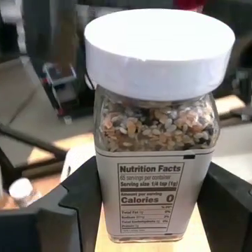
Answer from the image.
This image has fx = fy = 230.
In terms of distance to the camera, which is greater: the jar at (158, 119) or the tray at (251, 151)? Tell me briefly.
The tray.
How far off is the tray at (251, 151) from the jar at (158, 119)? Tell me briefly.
Somewhere around 543 millimetres.
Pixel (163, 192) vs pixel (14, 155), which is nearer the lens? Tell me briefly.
Closer: pixel (163, 192)
